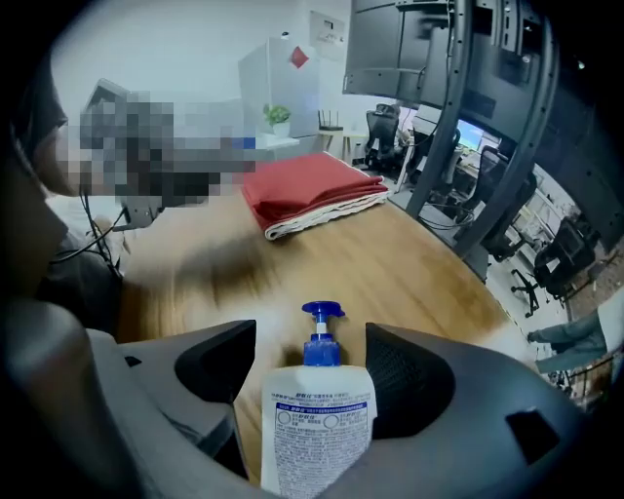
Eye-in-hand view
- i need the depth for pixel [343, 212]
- 27.9 cm
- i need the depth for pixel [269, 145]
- 64.5 cm
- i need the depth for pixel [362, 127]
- 180.6 cm
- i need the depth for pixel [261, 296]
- 17.9 cm
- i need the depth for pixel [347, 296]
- 17.7 cm
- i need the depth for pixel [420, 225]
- 26.9 cm
